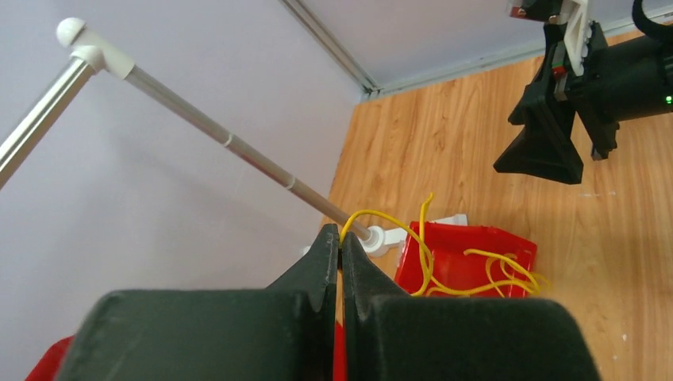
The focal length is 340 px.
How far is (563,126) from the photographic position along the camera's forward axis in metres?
0.251

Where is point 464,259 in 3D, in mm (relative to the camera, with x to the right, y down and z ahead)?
(201, 107, 563)

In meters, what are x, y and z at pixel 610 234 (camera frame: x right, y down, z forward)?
(0.358, 0.054, 0.452)

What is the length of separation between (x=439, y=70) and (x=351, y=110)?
0.242m

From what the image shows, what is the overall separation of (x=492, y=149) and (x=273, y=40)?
1.647 feet

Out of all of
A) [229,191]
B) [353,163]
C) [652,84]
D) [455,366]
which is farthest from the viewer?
[353,163]

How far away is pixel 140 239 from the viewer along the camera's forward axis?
21.04 inches

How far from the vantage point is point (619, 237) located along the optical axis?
17.53 inches

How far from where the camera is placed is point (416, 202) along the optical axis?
2.206 ft

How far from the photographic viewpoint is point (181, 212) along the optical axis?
581 mm

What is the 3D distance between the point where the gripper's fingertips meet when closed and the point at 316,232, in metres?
0.670

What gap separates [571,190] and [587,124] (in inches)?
12.11

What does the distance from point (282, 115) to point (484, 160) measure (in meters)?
0.423

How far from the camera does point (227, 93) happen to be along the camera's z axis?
25.65 inches

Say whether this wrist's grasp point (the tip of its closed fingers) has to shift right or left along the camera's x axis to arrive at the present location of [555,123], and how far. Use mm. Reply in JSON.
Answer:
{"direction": "right", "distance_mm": 155}

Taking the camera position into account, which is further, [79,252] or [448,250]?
[448,250]

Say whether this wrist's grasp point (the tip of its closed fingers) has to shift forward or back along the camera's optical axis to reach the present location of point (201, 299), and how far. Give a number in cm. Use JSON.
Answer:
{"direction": "back", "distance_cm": 11.5}

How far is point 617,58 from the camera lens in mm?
233

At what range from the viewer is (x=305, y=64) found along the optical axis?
804mm

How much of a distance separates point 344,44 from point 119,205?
61.5cm

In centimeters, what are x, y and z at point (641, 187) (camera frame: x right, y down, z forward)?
(40.0, -0.8, 45.3)

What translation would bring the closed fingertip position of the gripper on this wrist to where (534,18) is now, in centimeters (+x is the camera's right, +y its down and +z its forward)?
(12.9, -13.6, 7.8)

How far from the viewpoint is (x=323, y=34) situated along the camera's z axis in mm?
814

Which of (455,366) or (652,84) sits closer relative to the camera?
(455,366)

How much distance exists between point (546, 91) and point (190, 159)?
54.5 centimetres

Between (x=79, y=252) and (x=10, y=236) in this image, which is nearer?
(x=10, y=236)

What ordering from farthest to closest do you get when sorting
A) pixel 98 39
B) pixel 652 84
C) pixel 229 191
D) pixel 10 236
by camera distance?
pixel 229 191, pixel 10 236, pixel 98 39, pixel 652 84
